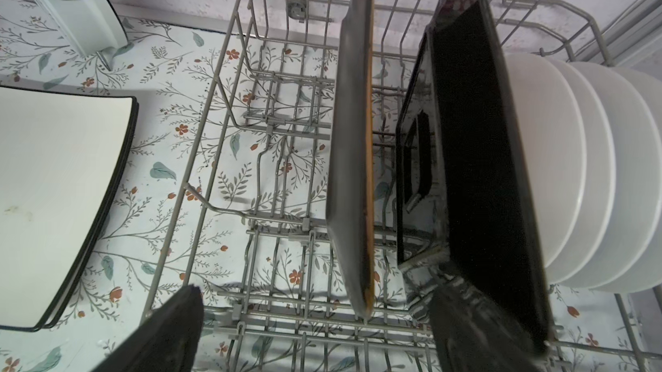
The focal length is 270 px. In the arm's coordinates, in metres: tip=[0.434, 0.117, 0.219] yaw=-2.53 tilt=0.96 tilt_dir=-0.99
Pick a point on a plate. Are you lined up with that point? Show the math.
Plate: at (637, 207)
Where the gripper would land if lowered vertically: (304, 301)
Gap right in the picture ~ 0.195 m
Gap up in the picture ~ 0.045 m
Picture right, in the arm's axes = (cos(yaw), sin(yaw)) = (cos(-2.53), sin(-2.53)) = (-0.819, -0.574)
Picture up, in the arm's axes = (-sin(yaw), cos(yaw)) = (0.574, -0.819)
Move = gap right * picture right + gap up * picture up = 0.195 * (-0.819, -0.574) + 0.045 * (0.574, -0.819) = (-0.134, -0.149) m
New position = tip + move = (0.434, 0.117) + (-0.134, -0.149) = (0.300, -0.032) m
Distance to move = sqrt((-0.134)**2 + (-0.149)**2) = 0.200 m
Lined up (within 0.02 m)? 0.200 >= 0.02, so no
